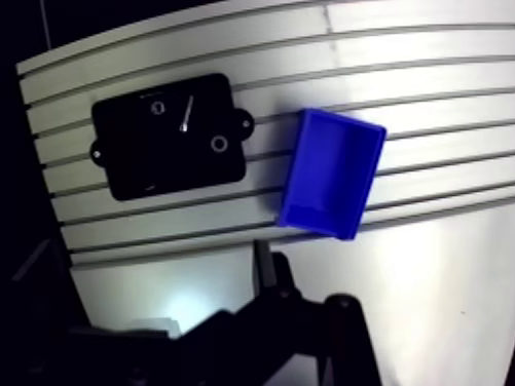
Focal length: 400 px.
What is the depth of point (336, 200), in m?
0.551
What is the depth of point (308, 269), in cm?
57.7
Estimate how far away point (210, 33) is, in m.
0.497
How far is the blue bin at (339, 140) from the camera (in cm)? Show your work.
Physical size ≈ 16.2 cm
Opposite edges: (318, 232), (345, 117)
Apparent size = √((345 - 318)² + (232 - 117)²) = 118 px
Depth = focal length × physical size / apparent size = 400 × 16.2 / 118 = 54.9 cm
